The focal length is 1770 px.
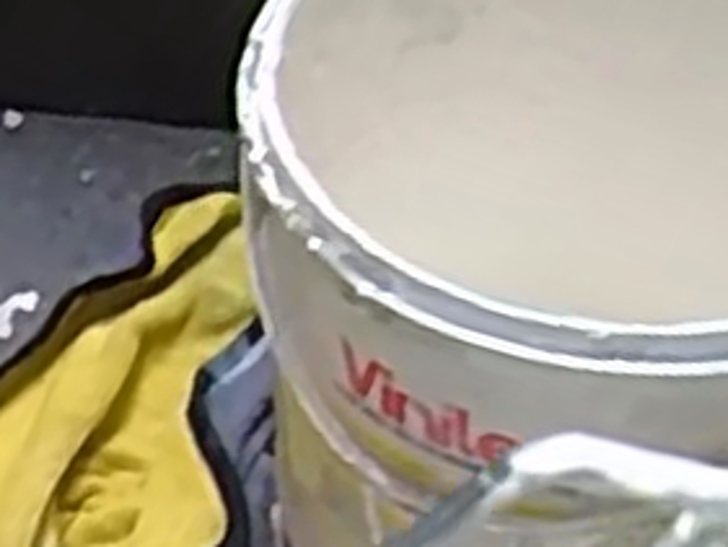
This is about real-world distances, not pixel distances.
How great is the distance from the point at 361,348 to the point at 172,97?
0.30 m

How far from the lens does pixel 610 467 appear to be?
0.21 metres

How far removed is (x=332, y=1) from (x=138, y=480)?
0.18m

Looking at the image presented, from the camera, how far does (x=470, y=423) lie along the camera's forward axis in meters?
0.41

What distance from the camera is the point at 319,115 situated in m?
0.50

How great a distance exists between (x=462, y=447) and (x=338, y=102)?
0.437 feet

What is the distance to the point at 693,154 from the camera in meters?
0.51

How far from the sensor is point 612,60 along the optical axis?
516 mm

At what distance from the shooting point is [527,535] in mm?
419

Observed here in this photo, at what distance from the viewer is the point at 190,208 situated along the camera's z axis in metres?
0.63

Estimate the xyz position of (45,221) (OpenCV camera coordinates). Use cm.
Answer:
(-12.1, -2.0, 66.7)

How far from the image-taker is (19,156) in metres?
0.69

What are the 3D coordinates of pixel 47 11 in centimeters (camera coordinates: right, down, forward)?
(-12.0, -10.0, 67.0)

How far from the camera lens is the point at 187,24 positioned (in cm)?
65.9

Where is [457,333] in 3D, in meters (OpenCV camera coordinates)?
(0.020, 0.013, 0.380)

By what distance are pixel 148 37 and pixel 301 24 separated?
20.8 centimetres

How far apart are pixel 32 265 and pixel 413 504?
0.26 meters
